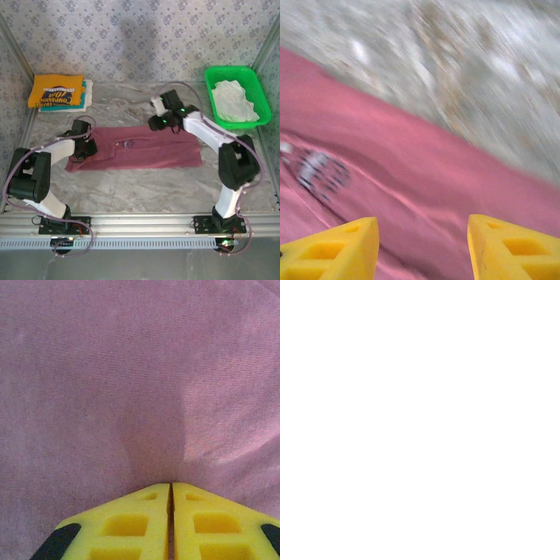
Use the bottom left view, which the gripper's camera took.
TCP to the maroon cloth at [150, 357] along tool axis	16 millimetres
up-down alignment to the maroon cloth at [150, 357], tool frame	up by 46 millimetres
